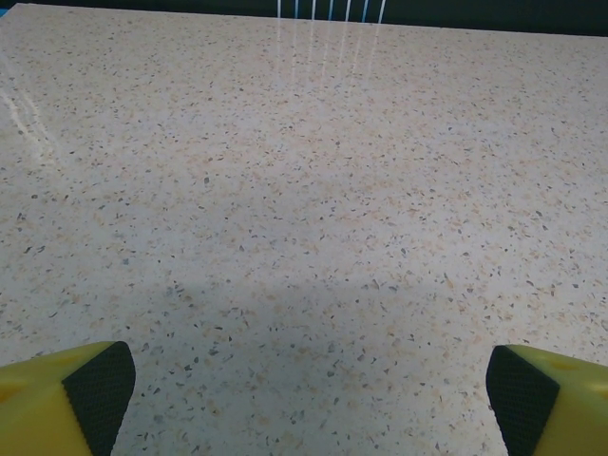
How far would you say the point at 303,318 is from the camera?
17.9 cm

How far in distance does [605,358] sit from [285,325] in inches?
6.09

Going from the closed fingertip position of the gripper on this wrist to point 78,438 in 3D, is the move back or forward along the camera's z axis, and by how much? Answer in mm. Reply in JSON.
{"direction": "back", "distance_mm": 19}

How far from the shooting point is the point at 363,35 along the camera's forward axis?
14.79 inches

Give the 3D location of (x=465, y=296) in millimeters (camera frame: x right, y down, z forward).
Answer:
(85, 36, 193)

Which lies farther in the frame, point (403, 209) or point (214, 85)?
point (214, 85)

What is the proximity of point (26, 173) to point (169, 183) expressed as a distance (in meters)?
0.090

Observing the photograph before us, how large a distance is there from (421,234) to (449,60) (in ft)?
0.744

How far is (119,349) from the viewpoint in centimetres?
8.8

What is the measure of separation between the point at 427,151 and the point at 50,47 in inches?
13.13

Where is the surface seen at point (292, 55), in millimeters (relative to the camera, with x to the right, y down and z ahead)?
(-11, -159, 340)

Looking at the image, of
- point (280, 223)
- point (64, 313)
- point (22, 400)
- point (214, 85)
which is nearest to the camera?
point (22, 400)

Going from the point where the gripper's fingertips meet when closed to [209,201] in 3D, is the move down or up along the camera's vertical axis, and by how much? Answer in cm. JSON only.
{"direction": "up", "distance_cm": 5.0}

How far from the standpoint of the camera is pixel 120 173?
0.233 metres

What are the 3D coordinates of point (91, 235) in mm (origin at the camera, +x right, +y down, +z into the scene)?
(-117, 4, 202)

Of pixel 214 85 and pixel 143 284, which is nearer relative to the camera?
pixel 143 284

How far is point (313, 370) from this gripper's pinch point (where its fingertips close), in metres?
0.077

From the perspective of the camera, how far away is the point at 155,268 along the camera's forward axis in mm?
192

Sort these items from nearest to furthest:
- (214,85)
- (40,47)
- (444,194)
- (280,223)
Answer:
(280,223)
(444,194)
(214,85)
(40,47)

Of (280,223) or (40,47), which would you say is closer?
(280,223)

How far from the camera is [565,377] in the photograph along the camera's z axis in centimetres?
7.1

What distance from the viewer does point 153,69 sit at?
310mm

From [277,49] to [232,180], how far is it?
17.6 centimetres

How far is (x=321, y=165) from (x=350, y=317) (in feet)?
0.359

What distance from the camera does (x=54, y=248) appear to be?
0.195 m

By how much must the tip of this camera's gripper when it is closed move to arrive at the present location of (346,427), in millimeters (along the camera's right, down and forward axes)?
(16, 48, 58)

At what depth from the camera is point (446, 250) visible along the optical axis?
21.1 cm
